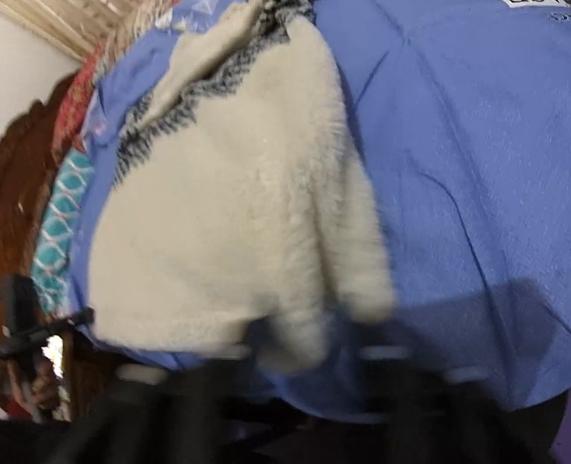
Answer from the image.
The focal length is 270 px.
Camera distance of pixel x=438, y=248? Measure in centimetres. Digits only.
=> 11.3
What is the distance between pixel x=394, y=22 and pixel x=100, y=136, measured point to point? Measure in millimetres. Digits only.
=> 959
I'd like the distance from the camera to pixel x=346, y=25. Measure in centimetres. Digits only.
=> 20.3
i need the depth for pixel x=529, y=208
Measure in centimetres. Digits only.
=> 8.5
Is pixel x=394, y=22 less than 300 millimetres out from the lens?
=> yep
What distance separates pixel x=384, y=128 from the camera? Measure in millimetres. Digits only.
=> 146
